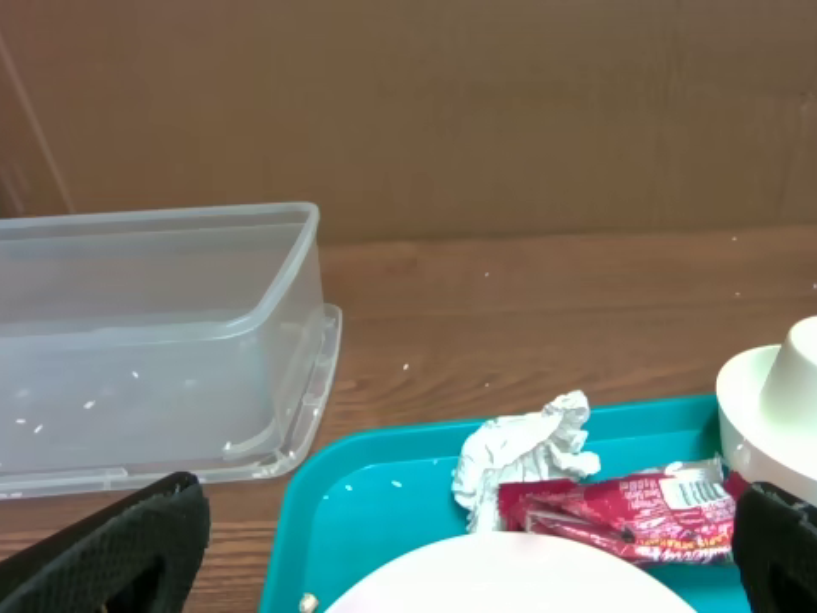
How far forward must the end effector still travel before its fingertips draw level with the red wrapper? Tell me briefly.
Roughly 126 mm.
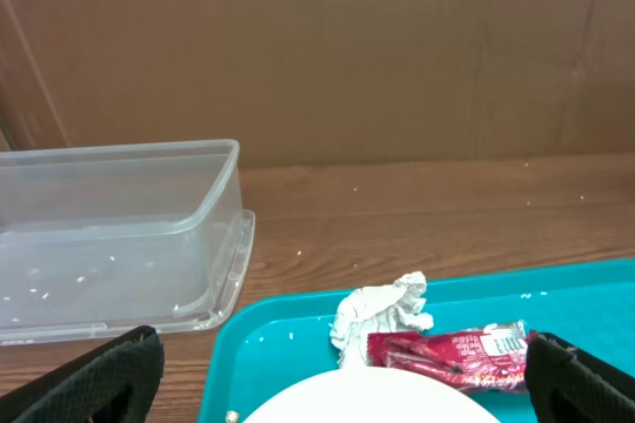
How far forward must the end effector still travel before its fingertips draw level with the red wrapper? Tell me briefly.
Roughly 130 mm.
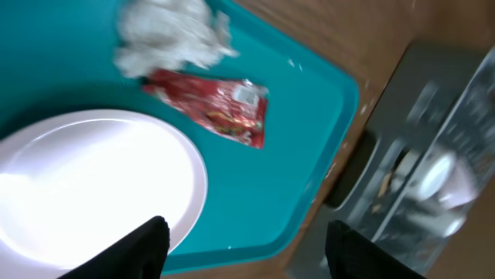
How far forward must the end effector still travel before its fingertips draw level with the plate near (104, 170)? Tell me briefly.
Roughly 117 mm.
